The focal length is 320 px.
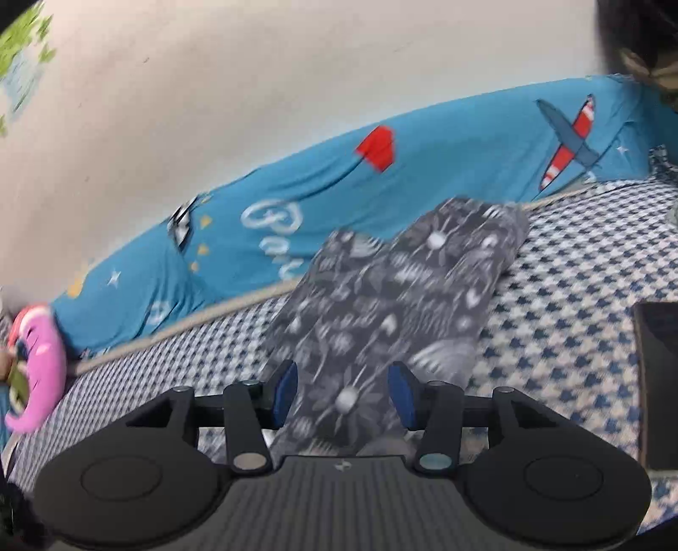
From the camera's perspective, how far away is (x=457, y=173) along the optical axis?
380 mm

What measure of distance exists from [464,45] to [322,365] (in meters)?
0.506

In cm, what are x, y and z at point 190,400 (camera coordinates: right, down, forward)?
(-4.3, 3.0, 8.0)

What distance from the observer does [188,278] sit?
47.7 centimetres

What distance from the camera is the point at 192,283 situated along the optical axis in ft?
1.574

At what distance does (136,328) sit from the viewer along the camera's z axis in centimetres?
53.0

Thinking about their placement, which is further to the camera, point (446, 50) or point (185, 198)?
point (185, 198)

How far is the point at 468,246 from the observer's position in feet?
0.866

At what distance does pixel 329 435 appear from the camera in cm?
21.6

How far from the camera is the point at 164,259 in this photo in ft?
1.555

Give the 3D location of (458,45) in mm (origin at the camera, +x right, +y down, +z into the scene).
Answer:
(183, -389, 356)

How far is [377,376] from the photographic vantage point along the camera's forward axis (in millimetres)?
221

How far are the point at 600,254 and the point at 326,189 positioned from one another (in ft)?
1.150

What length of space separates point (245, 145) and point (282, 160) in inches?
3.75

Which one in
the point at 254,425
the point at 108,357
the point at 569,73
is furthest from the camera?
the point at 108,357

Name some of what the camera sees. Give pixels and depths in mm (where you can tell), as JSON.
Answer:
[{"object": "blue cloth", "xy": [445, 182], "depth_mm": 386}, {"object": "bed cover", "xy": [564, 322], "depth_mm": 226}, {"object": "pink toy", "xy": [36, 373]}, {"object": "garment", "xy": [390, 314]}]

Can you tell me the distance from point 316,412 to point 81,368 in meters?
0.681

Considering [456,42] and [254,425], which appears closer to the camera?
[254,425]
